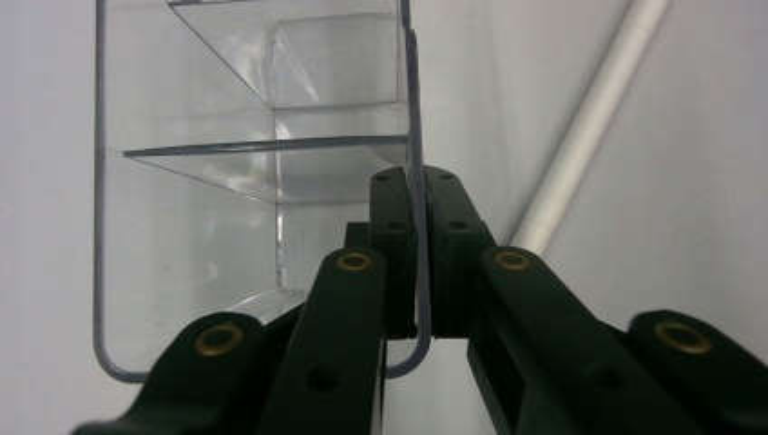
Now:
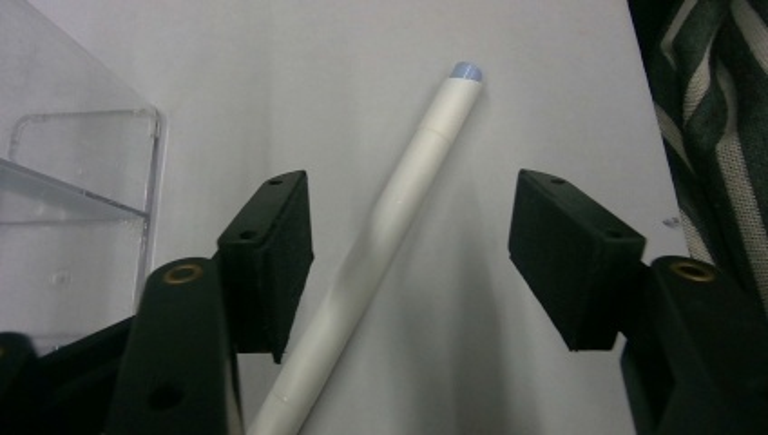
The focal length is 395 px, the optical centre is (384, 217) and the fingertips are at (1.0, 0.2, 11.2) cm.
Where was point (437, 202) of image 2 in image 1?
[634, 86]
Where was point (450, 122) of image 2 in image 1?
[654, 16]
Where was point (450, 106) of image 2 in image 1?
[654, 1]
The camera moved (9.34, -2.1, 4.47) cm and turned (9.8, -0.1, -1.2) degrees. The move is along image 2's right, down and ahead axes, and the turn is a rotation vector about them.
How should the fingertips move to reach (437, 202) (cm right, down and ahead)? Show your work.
In image 1: (634, 86)
Lens distortion: small
With the camera's turn undone = (634, 86) rotated by (-9.8, 0.1, 1.2) degrees = (627, 163)
Shift in x = 627 - 437 = 190 px
Pixels from centre = 627 - 384 = 243 px
Depth = (focal length * move right - pixels from centre * move ahead) / shift = (395 * 9.34 - 243 * 4.47) / 190 = (3689.3 - 1086.21) / 190 = 2603.09 / 190 = 13.7 cm
Right of the camera = (x - centre x) * depth / focal length = (437 - 384) * 13.7 / 395 = 1.8 cm
Down from the camera = (y - centre y) * depth / focal length = (202 - 217) * 13.7 / 395 = -0.5 cm
From the fingertips = (right, down, depth) - fingertips = (1.8, -0.5, 13.7) - (1.0, 0.2, 11.2) = (0.8, -0.7, 2.5) cm
Between the fingers? no
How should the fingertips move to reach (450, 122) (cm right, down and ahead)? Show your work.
In image 1: (654, 16)
Lens distortion: small
With the camera's turn undone = (654, 16) rotated by (-9.8, 0.1, 1.2) degrees = (640, 100)
Shift in x = 640 - 450 = 190 px
Pixels from centre = 640 - 384 = 256 px
Depth = (focal length * move right - pixels from centre * move ahead) / shift = (395 * 9.34 - 256 * 4.47) / 190 = (3689.3 - 1144.32) / 190 = 2544.98 / 190 = 13.4 cm
Right of the camera = (x - centre x) * depth / focal length = (450 - 384) * 13.4 / 395 = 2.2 cm
Down from the camera = (y - centre y) * depth / focal length = (122 - 217) * 13.4 / 395 = -3.2 cm
From the fingertips = (right, down, depth) - fingertips = (2.2, -3.2, 13.4) - (1.0, 0.2, 11.2) = (1.2, -3.4, 2.2) cm
Between the fingers? no
